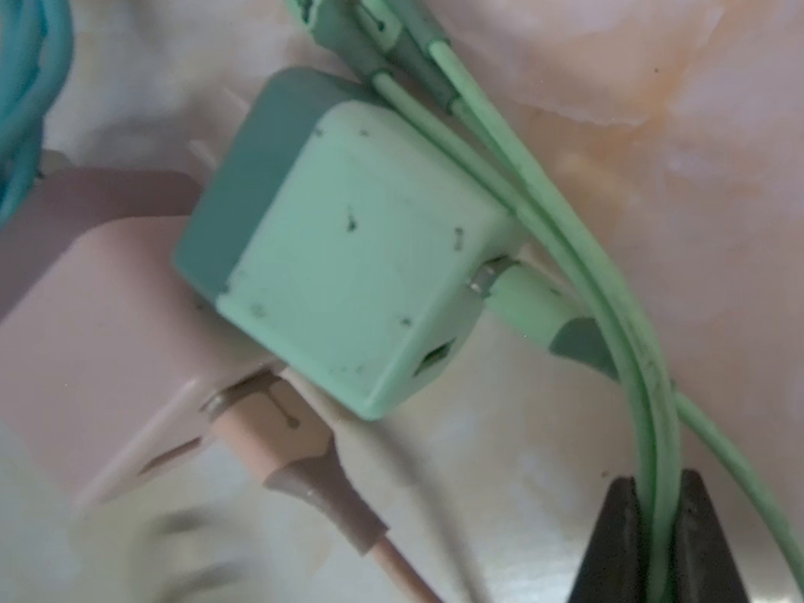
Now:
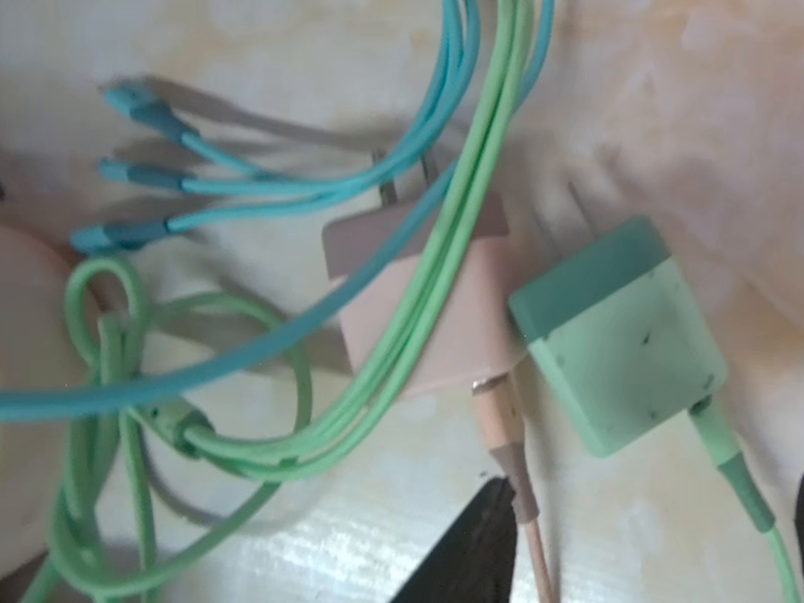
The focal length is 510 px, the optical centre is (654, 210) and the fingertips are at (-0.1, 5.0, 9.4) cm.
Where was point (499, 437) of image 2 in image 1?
[266, 462]
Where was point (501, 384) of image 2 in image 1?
[256, 390]
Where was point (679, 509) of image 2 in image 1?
[575, 435]
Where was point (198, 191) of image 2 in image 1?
out of view
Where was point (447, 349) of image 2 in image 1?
[130, 384]
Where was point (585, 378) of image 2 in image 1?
[300, 317]
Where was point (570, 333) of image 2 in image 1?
[253, 267]
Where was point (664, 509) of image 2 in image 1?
[558, 446]
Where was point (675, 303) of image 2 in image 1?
[364, 155]
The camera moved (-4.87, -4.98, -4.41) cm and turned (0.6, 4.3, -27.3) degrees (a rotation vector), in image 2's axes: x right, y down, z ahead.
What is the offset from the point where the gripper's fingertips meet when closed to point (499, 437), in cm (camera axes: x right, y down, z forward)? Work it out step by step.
Match in image 1: (266, 462)
Lens distortion: small
With the camera's turn undone = (266, 462) rotated by (-0.6, -4.3, 27.3) degrees = (120, 255)
Parallax in x = 120 − 499 = -379 px
Pixels from centre = 120 − 654 = -534 px
Depth = (focal length × move right − pixels from centre × move ahead) ÷ parallax = (510 × (-4.87) − (-534) × (-4.41)) ÷ (-379) = (-2483.7 − 2354.94) ÷ (-379) = -4838.64 ÷ (-379) = 12.8 cm
Right of the camera ≈ -3.9 cm
Down from the camera ≈ 5.3 cm
From the fingertips = (right, down, depth) − fingertips = (-3.9, 5.3, 12.8) − (-0.1, 5.0, 9.4) = (-3.8, 0.3, 3.4) cm
Would closing now pinch that exact spot? no
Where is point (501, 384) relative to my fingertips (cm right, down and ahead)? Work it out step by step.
Match in image 1: (256, 390)
Lens distortion: small
With the camera's turn undone = (256, 390) rotated by (-0.6, -4.3, 27.3) degrees = (147, 182)
Parallax in x = 147 − 501 = -354 px
Pixels from centre = 147 − 654 = -507 px
Depth = (focal length × move right − pixels from centre × move ahead) ÷ parallax = (510 × (-4.87) − (-507) × (-4.41)) ÷ (-354) = (-2483.7 − 2235.87) ÷ (-354) = -4719.57 ÷ (-354) = 13.3 cm
Right of the camera ≈ -4.0 cm
Down from the camera ≈ 4.3 cm
From the fingertips = (right, down, depth) − fingertips = (-4.0, 4.3, 13.3) − (-0.1, 5.0, 9.4) = (-3.9, -0.7, 3.9) cm
Would closing now pinch that exact spot? no
